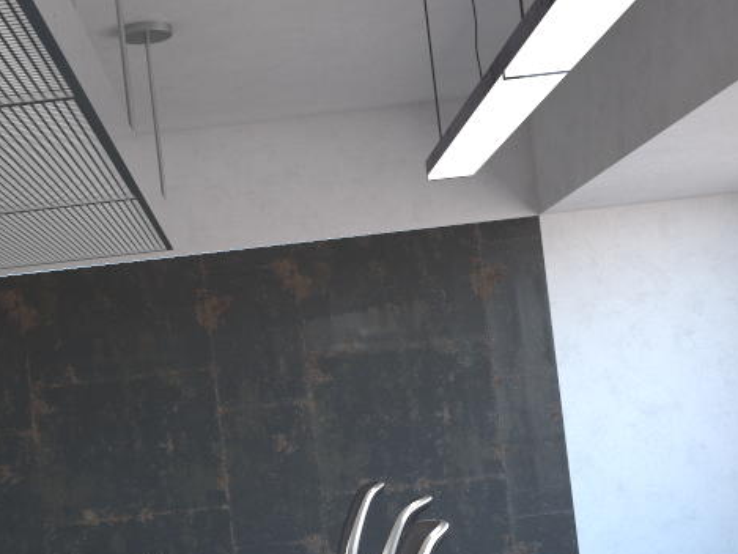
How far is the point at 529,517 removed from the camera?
9.05m

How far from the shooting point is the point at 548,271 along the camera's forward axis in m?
9.21

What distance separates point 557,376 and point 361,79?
236 centimetres

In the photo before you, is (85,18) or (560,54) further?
(85,18)

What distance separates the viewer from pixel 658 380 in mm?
9196

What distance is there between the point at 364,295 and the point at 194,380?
1233 millimetres

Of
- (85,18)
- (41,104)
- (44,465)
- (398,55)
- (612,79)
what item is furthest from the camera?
(44,465)

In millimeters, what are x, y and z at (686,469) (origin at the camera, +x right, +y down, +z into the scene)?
(2040, 1249, 9162)

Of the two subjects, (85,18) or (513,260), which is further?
(513,260)

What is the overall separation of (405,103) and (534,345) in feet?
5.82

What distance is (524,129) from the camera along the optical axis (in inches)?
365

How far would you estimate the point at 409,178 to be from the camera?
9193mm

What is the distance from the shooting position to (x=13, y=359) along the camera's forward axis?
8885 millimetres

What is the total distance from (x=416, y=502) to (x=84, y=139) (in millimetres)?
1568

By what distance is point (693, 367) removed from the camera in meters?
9.23

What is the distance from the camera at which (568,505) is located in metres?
9.08

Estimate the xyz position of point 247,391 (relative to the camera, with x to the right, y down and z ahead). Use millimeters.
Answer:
(-784, 738, 8983)

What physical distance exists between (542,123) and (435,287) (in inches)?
48.4

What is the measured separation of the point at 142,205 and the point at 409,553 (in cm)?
199

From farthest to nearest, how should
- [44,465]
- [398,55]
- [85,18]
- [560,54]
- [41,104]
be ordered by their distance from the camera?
[44,465] → [398,55] → [85,18] → [560,54] → [41,104]

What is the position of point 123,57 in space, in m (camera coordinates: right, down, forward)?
(-0.87, -0.78, 4.94)

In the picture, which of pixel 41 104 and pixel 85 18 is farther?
pixel 85 18

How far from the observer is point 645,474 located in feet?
30.0
